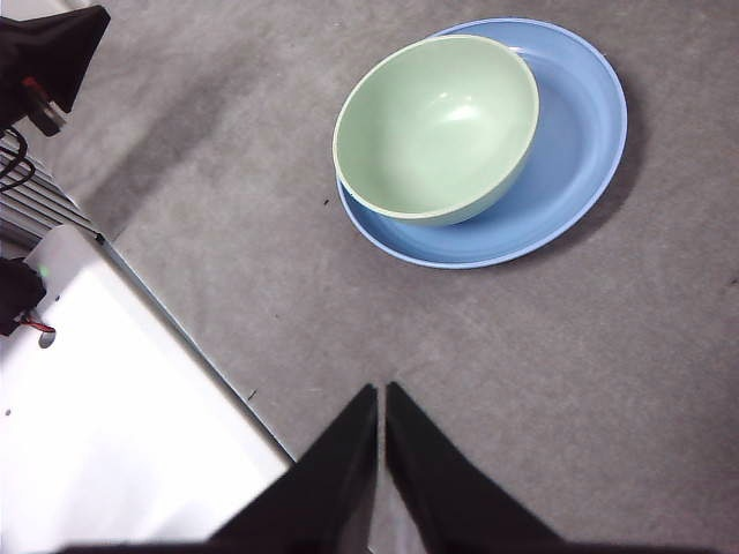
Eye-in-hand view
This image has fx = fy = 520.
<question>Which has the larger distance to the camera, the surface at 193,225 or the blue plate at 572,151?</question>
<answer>The surface at 193,225.</answer>
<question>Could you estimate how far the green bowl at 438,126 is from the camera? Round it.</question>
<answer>Approx. 39 centimeters.</answer>
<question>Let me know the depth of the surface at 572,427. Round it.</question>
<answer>Approx. 30 centimeters.</answer>
